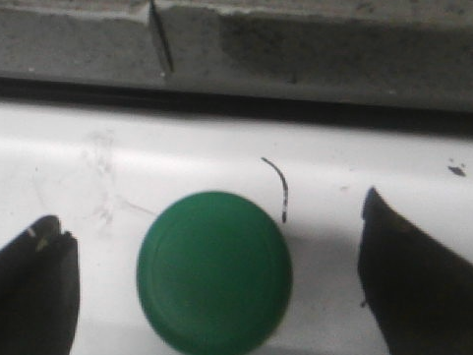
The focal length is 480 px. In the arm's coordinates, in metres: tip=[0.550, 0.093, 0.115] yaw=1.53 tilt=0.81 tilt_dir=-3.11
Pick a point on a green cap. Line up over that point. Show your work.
Green cap: pixel (215, 274)
Where the gripper would land: (218, 250)
Offset right in the picture ≈ -0.002 m
Offset up in the picture ≈ -0.006 m
Picture right, in the arm's axes = (cos(yaw), sin(yaw)) = (cos(1.53), sin(1.53)) = (0.041, 0.999)
Picture up, in the arm's axes = (-sin(yaw), cos(yaw)) = (-0.999, 0.041)
Move = offset right × picture right + offset up × picture up = -0.002 × (0.041, 0.999) + (-0.006) × (-0.999, 0.041) = (0.006, -0.002) m
Target = tip + move = (0.550, 0.093) + (0.006, -0.002) = (0.556, 0.091) m
Distance to move = √(0.006² + (-0.002)²) = 0.006 m
Already lined up (within 0.02 m)? 0.006 < 0.02, so yes
